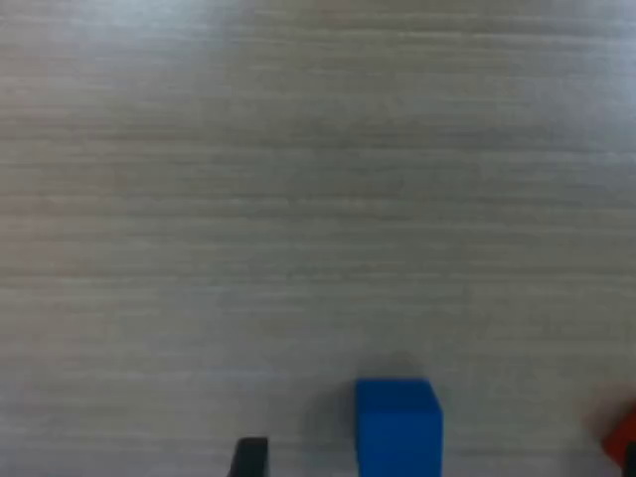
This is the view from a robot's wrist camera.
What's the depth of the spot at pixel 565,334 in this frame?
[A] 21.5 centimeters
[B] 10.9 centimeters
[A]
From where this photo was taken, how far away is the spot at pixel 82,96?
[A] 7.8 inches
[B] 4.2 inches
[A]
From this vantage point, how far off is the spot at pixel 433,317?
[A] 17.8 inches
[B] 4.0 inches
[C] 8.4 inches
[C]
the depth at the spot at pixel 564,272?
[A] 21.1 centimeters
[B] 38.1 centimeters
[A]
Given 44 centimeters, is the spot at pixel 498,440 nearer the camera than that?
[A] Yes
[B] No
[A]
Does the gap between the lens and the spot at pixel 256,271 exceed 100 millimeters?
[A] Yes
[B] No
[A]
